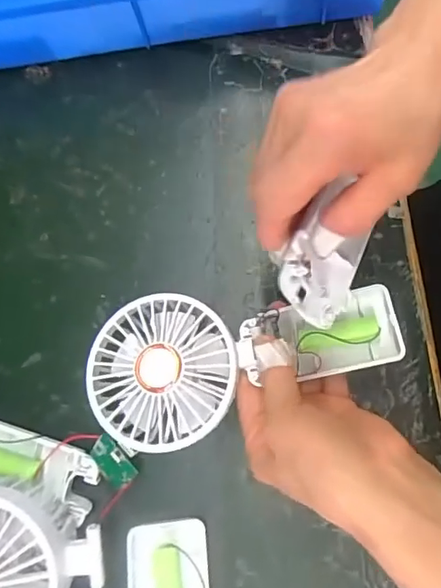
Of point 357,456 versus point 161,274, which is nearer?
point 357,456

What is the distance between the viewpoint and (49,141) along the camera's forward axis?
38.9 cm

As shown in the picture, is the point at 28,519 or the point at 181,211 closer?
the point at 28,519

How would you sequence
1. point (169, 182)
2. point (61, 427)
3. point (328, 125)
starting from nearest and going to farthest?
point (328, 125) < point (61, 427) < point (169, 182)

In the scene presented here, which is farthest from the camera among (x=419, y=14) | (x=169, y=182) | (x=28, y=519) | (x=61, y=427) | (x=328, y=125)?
(x=169, y=182)

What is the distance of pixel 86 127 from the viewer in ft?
1.279

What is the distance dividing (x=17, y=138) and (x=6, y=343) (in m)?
0.165

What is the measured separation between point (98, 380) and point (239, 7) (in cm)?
29.3

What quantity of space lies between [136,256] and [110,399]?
109 millimetres

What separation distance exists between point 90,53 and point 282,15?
0.166 meters

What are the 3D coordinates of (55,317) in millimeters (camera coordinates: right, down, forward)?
(-115, 14, 355)

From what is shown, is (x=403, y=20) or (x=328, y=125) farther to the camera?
(x=403, y=20)

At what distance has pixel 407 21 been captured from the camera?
0.675 feet

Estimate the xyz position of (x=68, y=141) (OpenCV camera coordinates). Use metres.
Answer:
(-0.122, -0.124, 0.386)

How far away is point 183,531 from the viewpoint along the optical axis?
12.08 inches

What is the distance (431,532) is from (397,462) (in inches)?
1.21

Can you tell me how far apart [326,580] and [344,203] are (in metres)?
0.222

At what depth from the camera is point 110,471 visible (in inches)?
12.21

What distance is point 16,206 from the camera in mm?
380

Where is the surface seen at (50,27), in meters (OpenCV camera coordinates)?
(-0.130, -0.204, 0.356)

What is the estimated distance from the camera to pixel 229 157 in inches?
14.66

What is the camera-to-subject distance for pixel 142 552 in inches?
11.99

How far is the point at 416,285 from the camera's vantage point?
1.090 feet
